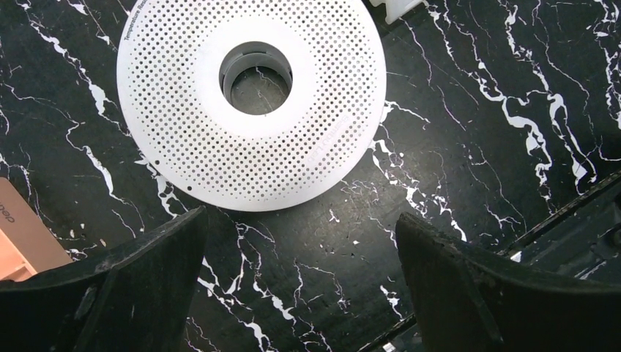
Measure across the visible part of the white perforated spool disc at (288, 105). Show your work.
Real size ≈ 19.3 cm
Endpoints: (121, 105), (382, 105)
Size in pixels = 382 − 121 = 261 px
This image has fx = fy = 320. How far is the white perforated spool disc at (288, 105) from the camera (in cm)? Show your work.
Depth = focal length × real size ÷ size in pixels = 320 × 19.3 ÷ 261 = 23.7 cm
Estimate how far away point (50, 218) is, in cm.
28.8
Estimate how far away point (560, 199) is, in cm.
33.3
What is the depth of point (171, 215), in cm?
29.8
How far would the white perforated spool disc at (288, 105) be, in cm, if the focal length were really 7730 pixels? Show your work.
Depth = focal length × real size ÷ size in pixels = 7730 × 19.3 ÷ 261 = 571.6 cm
